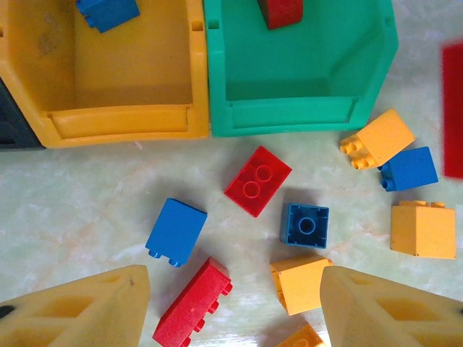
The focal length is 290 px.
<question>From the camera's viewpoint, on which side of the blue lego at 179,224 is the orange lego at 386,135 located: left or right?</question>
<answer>right</answer>
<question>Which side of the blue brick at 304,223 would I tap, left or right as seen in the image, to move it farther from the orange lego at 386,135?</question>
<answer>right</answer>
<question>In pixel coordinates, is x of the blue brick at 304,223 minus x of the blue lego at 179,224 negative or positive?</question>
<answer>positive</answer>
